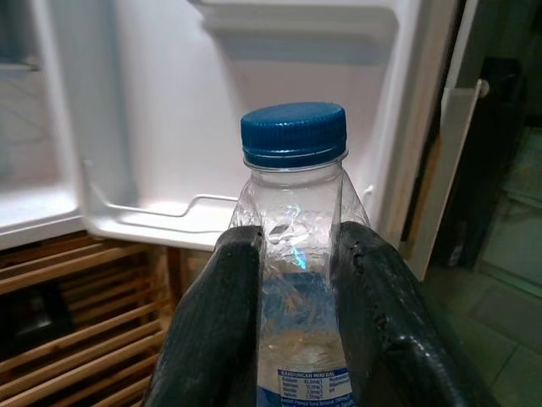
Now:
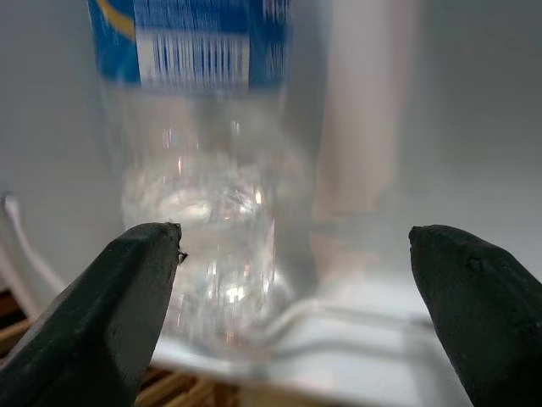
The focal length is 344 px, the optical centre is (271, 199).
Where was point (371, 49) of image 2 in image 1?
[226, 107]
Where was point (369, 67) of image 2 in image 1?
[226, 113]
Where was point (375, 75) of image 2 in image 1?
[229, 116]
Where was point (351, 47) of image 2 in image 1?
[219, 106]
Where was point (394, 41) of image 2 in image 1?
[233, 104]
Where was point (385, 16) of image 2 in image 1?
[228, 96]
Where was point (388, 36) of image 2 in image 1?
[231, 103]
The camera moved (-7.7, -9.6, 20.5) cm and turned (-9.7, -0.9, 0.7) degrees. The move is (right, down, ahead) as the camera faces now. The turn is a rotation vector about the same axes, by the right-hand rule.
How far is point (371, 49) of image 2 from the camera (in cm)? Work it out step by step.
In image 1: (226, 107)
Lens distortion: small
Corrected for the turn = (226, 107) rotated by (9.7, 0.9, -0.7) degrees = (227, 42)
Parallax in x = 227 - 371 = -144 px
Pixels from centre = 227 - 271 = -44 px
Depth = (focal length × move right - pixels from centre × move ahead) / parallax = (344 × (-7.7) - (-44) × 20.5) / (-144) = (-2648.8 - (-902)) / (-144) = -1746.8 / (-144) = 12.1 cm
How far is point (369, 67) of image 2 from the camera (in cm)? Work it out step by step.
In image 1: (226, 113)
Lens distortion: small
Corrected for the turn = (226, 113) rotated by (9.7, 0.9, -0.7) degrees = (228, 49)
Parallax in x = 228 - 369 = -141 px
Pixels from centre = 228 - 271 = -43 px
Depth = (focal length × move right - pixels from centre × move ahead) / parallax = (344 × (-7.7) - (-43) × 20.5) / (-141) = (-2648.8 - (-881.5)) / (-141) = -1767.3 / (-141) = 12.5 cm
